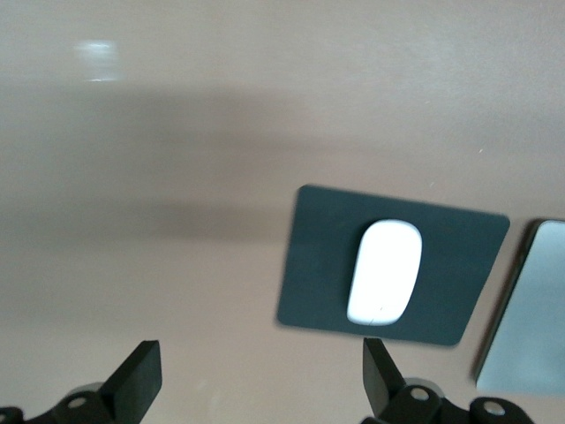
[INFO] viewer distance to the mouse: 323 millimetres.
